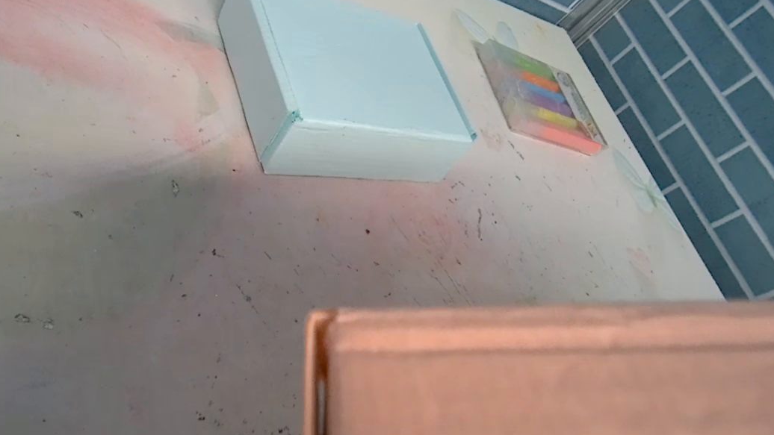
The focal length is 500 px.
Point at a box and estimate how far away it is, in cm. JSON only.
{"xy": [347, 94], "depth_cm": 29.1}
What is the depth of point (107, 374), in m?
0.196
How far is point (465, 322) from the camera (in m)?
0.061
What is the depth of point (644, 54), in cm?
69.9
